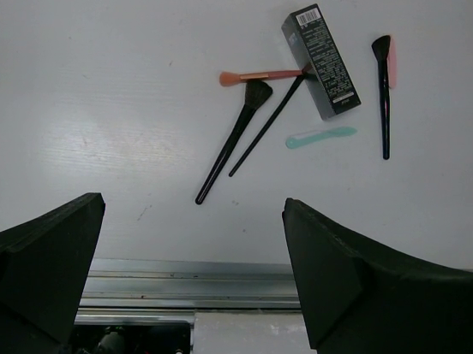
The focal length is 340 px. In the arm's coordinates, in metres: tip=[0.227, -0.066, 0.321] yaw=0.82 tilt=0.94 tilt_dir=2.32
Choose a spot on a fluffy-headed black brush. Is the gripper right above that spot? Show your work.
Fluffy-headed black brush: at (259, 91)
Where the gripper would land: (179, 190)
Gap right in the image: about 0.107 m
Gap up in the image: about 0.135 m
Image right, in the arm's axes = (cos(yaw), sin(yaw)) = (cos(0.82), sin(0.82)) = (0.682, 0.731)
Image up, in the arm's axes = (-sin(yaw), cos(yaw)) = (-0.731, 0.682)
Move = gap right * image right + gap up * image up = 0.107 * (0.682, 0.731) + 0.135 * (-0.731, 0.682) = (-0.026, 0.170) m
Target = tip + move = (0.227, -0.066) + (-0.026, 0.170) = (0.201, 0.104) m
Distance to move = sqrt((-0.026)^2 + 0.170^2) = 0.172 m
Lined up (within 0.02 m)? 0.172 >= 0.02, so no
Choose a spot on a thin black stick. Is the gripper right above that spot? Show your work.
Thin black stick: at (299, 80)
Where the gripper would land: (179, 190)
Gap right in the image: about 0.167 m
Gap up in the image: about 0.156 m
Image right, in the arm's axes = (cos(yaw), sin(yaw)) = (cos(0.82), sin(0.82)) = (0.682, 0.731)
Image up, in the arm's axes = (-sin(yaw), cos(yaw)) = (-0.731, 0.682)
Move = gap right * image right + gap up * image up = 0.167 * (0.682, 0.731) + 0.156 * (-0.731, 0.682) = (0.000, 0.228) m
Target = tip + move = (0.227, -0.066) + (0.000, 0.228) = (0.227, 0.162) m
Distance to move = sqrt(0.000^2 + 0.228^2) = 0.228 m
Lined up (within 0.02 m)? 0.228 >= 0.02, so no
